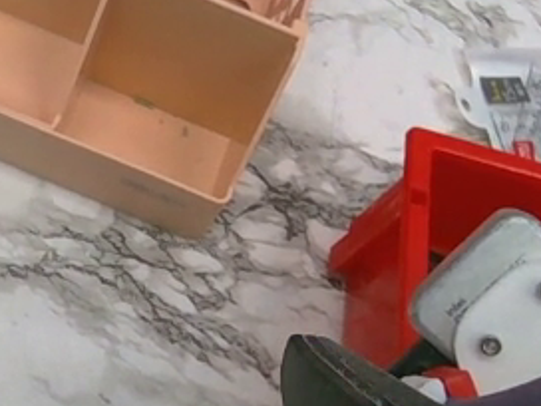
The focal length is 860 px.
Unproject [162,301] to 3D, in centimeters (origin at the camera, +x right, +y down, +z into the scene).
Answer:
(-5.1, 4.5, 39.5)

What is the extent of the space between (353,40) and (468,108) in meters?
0.07

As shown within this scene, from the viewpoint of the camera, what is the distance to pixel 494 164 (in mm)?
393

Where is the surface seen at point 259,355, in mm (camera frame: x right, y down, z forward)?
(-6, 70, 401)

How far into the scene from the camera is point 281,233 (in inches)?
17.08

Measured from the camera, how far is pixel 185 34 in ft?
1.27

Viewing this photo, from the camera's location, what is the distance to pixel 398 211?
1.223ft

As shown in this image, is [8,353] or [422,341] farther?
[8,353]

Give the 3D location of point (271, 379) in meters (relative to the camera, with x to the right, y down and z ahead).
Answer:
(-0.001, 0.080, 0.399)

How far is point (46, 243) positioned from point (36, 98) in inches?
2.65

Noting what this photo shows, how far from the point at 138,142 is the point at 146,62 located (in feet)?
0.13

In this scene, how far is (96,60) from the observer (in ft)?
1.35

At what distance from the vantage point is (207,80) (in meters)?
0.41

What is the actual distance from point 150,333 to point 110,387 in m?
0.03

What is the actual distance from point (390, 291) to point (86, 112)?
168mm

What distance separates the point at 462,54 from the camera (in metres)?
0.53

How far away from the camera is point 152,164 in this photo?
421 millimetres

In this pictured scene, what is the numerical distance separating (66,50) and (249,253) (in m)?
0.13

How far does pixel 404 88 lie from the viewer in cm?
50.3
